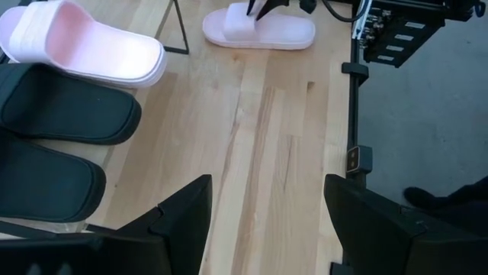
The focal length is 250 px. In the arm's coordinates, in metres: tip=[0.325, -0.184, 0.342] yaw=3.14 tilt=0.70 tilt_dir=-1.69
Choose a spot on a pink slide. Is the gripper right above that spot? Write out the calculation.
Pink slide: at (53, 35)
Spot straight below the gripper: (233, 218)
Offset right in the picture ≈ -0.248 m
Offset up in the picture ≈ 0.221 m
Picture right, in the arm's axes = (cos(yaw), sin(yaw)) = (cos(3.14), sin(3.14)) = (-1.000, 0.002)
Picture up, in the arm's axes = (-sin(yaw), cos(yaw)) = (-0.002, -1.000)
Move = offset right · picture right + offset up · picture up = -0.248 · (-1.000, 0.002) + 0.221 · (-0.002, -1.000) = (0.248, -0.221) m
Goal = tip + move = (0.325, -0.184) + (0.248, -0.221) = (0.573, -0.405) m
Distance to move = √(0.248² + (-0.221)²) = 0.332 m
Lined up (within 0.02 m)? 0.332 ≥ 0.02, so no
